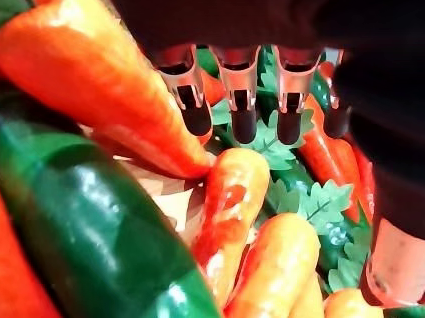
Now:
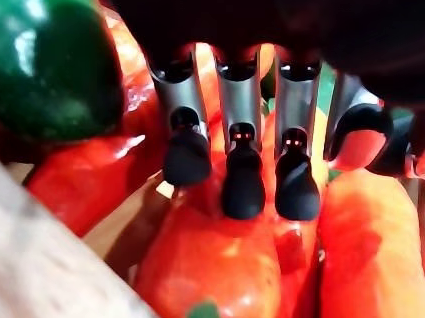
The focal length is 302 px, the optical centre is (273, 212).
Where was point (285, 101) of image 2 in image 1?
moved
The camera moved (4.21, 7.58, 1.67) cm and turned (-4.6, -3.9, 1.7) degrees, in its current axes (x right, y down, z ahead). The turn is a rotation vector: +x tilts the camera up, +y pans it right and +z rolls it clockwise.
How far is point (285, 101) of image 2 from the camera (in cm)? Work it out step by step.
In image 1: it moved, so can't triangulate
Depth ~ 9.9 cm
